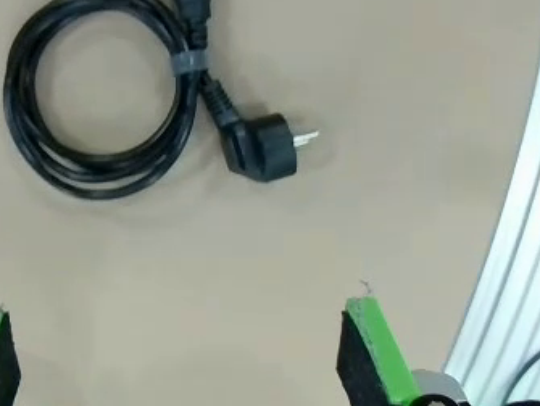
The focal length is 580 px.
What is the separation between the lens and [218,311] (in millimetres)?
382

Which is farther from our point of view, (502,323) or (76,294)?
(502,323)

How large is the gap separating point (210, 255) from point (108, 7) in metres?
0.166

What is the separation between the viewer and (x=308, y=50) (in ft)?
1.099

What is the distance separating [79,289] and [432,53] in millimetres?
273

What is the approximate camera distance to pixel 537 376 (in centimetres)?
58.2

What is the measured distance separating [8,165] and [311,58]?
0.203m

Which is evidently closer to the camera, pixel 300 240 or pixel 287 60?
pixel 287 60

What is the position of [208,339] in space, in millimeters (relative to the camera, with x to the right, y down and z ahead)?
(-40, 93, 388)

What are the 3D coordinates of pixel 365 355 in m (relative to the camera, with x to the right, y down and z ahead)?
(0.022, 0.034, 0.126)

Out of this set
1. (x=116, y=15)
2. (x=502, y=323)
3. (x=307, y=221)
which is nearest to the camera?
(x=116, y=15)

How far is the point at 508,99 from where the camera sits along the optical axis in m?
0.346

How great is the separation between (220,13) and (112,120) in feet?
0.302

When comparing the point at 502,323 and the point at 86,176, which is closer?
the point at 86,176

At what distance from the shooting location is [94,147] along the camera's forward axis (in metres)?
0.348

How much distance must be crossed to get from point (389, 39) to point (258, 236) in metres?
0.145

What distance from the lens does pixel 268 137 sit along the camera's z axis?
31.6 centimetres

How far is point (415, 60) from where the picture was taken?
1.109 ft

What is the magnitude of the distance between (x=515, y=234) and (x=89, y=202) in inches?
15.53

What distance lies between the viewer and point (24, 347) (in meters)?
0.390

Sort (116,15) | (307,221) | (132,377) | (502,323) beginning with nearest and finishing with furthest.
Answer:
(116,15) → (307,221) → (132,377) → (502,323)

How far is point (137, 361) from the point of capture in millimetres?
393

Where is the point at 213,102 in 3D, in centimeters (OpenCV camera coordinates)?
(-3.1, -5.6, 32.2)
